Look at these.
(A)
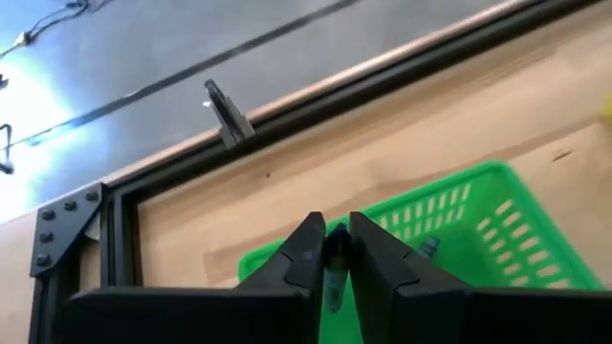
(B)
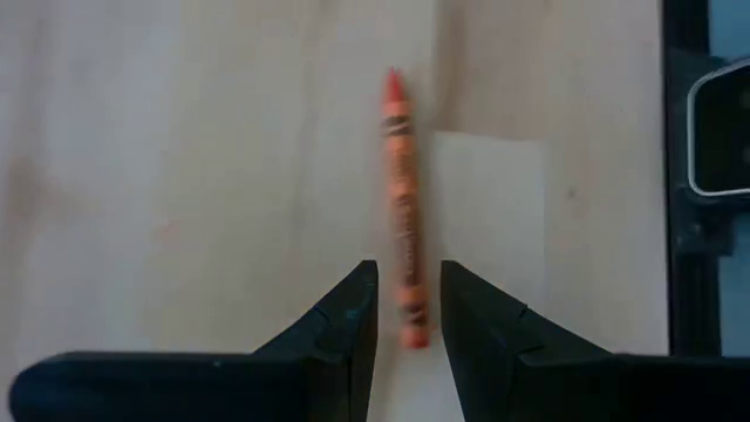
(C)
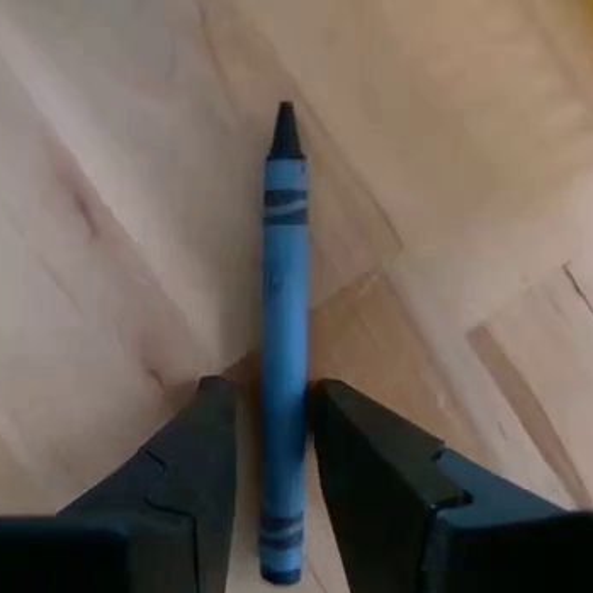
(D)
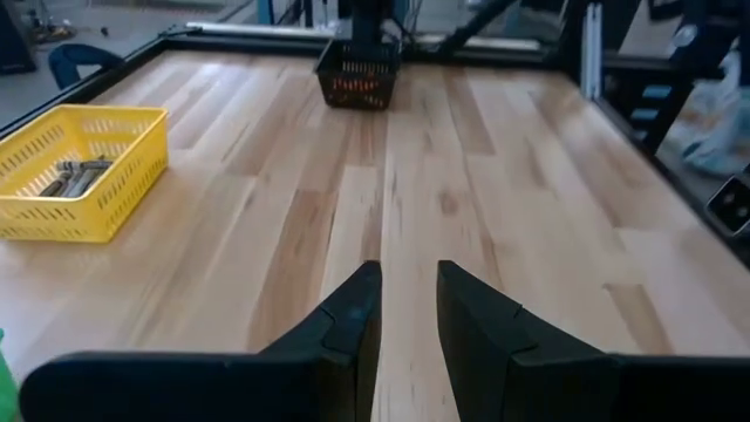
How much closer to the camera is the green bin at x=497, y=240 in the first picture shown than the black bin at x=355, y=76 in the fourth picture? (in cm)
31.4 centimetres

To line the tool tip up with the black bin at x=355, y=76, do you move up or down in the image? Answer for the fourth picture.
up

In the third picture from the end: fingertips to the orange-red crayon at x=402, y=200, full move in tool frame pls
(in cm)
left: 0.2 centimetres / up: 1.7 centimetres / forward: 2.1 centimetres

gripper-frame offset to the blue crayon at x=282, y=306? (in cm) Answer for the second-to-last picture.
left: 0.1 centimetres / up: 1.9 centimetres / forward: 0.1 centimetres

